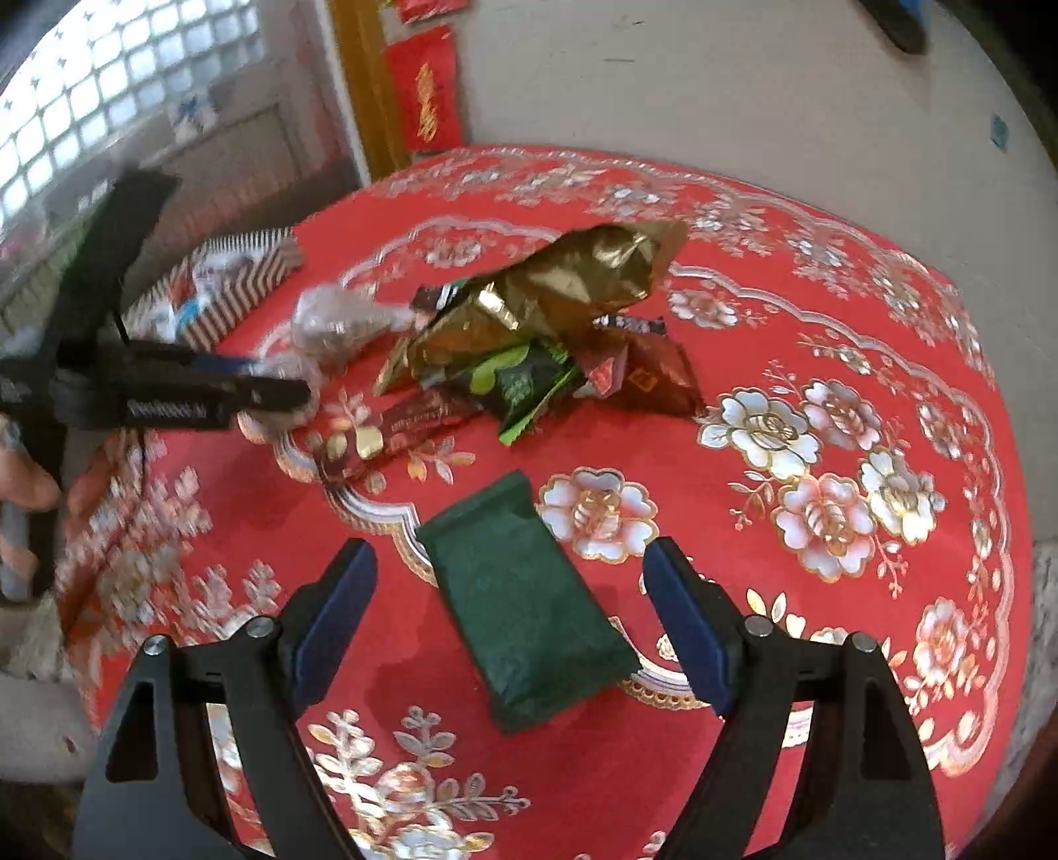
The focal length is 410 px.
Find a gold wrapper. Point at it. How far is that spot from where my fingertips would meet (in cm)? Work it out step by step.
Where the fingertips would meet: pixel (511, 545), depth ≈ 12.9 cm
Gold wrapper: pixel (600, 270), depth ≈ 13.6 cm
Forward = object depth - fingertip depth = 13.6 - 12.9 = 0.7 cm
Right of the fingertips ≈ 3.3 cm
Down from the fingertips ≈ -9.6 cm
Straight-line distance = √(forward² + right² + down²) = √(0.7² + 3.3² + (-9.6)²) = 10.2 cm
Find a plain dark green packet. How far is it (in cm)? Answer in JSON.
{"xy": [545, 649], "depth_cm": 12.5}
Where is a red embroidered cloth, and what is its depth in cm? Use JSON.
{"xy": [846, 485], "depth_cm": 15.1}
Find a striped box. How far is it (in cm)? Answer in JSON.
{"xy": [273, 249], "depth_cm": 31.2}
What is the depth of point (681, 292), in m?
0.253
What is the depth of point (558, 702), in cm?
11.4
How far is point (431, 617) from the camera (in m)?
0.146
